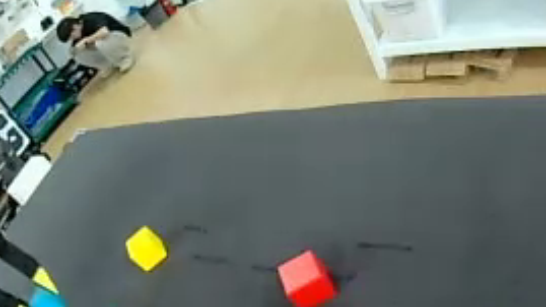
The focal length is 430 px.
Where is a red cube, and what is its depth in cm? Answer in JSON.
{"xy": [309, 285], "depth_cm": 31.2}
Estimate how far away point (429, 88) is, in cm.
165.5
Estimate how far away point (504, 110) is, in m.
0.390
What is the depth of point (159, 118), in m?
2.514
